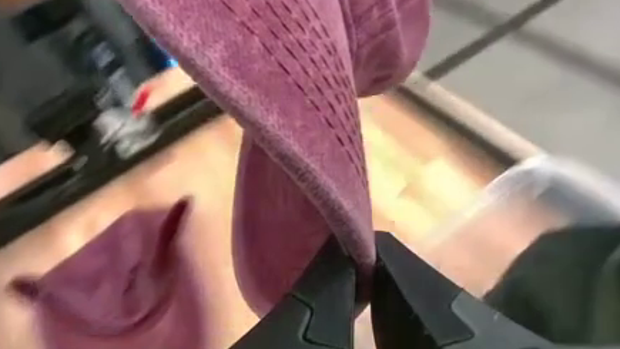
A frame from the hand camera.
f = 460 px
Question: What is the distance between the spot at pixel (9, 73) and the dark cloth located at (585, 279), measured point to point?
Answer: 602 mm or so.

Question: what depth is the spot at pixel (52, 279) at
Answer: The camera is 483 mm from the spot at pixel (52, 279).

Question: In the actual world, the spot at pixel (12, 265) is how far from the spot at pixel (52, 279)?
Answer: Estimated: 151 mm.

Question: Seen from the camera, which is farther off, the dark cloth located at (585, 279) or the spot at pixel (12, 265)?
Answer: I'd go with the spot at pixel (12, 265).

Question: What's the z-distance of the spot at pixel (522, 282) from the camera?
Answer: 315 mm from the camera.

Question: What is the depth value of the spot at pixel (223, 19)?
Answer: Maybe 80 mm.

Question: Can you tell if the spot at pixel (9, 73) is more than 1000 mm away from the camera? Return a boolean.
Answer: false

